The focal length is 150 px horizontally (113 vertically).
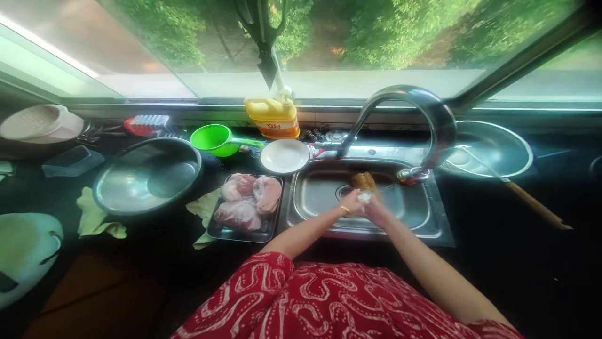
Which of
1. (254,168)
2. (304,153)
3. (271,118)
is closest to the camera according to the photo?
(271,118)

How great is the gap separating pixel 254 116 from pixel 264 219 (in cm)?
43.0

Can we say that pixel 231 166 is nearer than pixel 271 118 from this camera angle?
No

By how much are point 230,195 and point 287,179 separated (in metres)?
0.20

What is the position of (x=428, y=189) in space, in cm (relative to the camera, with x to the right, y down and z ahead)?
(42.2, 9.6, 49.1)

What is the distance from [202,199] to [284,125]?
44.3cm

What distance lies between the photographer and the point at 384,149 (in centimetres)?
55.9

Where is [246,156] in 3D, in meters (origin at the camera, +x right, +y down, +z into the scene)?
(-0.215, -0.062, 0.588)

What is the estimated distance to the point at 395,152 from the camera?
0.55m

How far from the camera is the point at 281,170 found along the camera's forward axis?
507 millimetres

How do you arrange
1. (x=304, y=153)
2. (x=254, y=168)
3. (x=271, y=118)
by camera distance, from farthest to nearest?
(x=254, y=168), (x=304, y=153), (x=271, y=118)

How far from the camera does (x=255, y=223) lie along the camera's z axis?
0.43m

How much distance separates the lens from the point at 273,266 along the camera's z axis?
9.22 inches

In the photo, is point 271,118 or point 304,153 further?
point 304,153

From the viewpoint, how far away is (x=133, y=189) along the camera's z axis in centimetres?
53.1

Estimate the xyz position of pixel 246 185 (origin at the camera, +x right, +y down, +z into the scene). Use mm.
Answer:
(-178, 76, 484)

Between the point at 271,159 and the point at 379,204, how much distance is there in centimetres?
38.2

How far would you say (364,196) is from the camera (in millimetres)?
495

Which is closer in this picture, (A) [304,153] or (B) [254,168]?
(A) [304,153]

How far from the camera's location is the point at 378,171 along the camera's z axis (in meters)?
0.68

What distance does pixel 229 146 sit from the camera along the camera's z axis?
52.5cm

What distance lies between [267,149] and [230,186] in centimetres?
20.2

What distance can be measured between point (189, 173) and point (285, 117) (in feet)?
1.65
